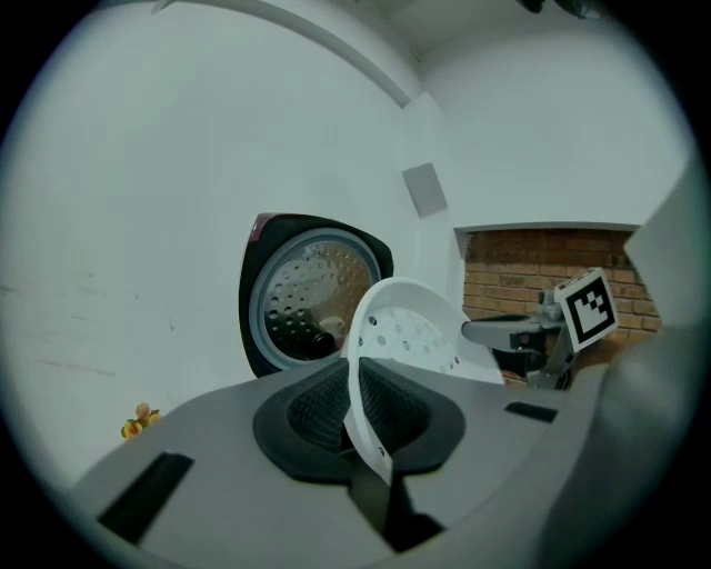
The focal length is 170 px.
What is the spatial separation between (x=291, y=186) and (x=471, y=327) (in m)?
0.461

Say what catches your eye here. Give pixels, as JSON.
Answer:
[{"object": "dotted tray", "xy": [413, 332]}]

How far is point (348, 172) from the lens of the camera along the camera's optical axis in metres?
0.478

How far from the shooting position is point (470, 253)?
29.25 inches

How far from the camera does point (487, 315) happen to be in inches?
25.92

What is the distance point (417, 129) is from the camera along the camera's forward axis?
610 millimetres

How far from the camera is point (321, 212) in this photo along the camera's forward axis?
432 mm

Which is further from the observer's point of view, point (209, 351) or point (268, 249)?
point (209, 351)

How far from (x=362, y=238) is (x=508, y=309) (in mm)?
782

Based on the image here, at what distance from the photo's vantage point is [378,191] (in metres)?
0.569

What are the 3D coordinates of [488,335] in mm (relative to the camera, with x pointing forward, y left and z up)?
(171, -170, -70)

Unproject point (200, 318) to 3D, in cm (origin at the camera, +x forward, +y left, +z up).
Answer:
(26.5, 30.7, -7.9)

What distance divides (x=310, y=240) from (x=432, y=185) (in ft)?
2.165

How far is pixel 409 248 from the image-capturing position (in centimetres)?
70.5

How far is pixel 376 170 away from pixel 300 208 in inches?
13.98

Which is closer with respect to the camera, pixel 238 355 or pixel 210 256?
pixel 210 256

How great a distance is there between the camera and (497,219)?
530 mm

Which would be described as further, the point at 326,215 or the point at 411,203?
the point at 411,203
